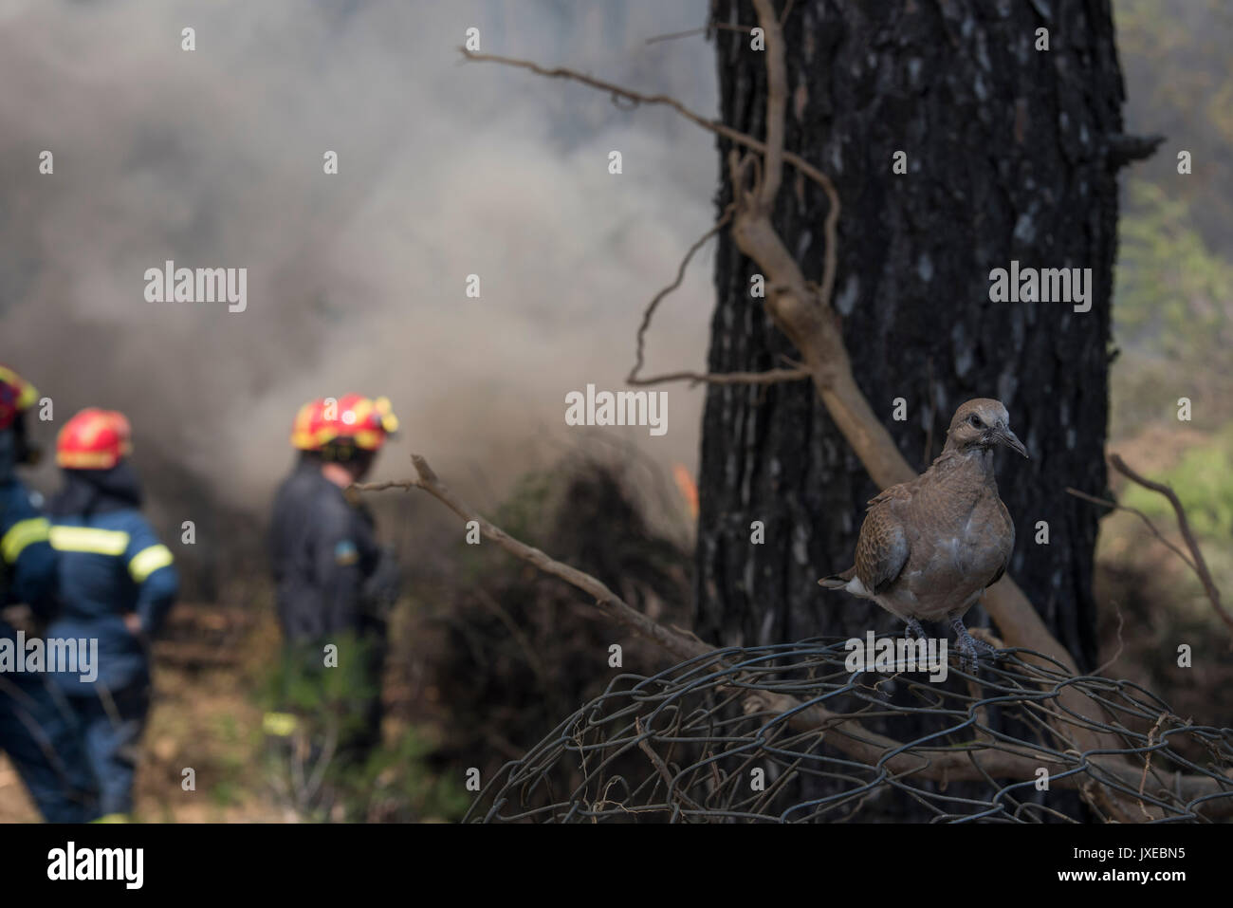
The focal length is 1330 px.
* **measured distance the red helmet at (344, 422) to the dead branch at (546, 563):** 199cm
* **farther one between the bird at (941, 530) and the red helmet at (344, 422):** the red helmet
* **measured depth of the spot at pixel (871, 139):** 185cm
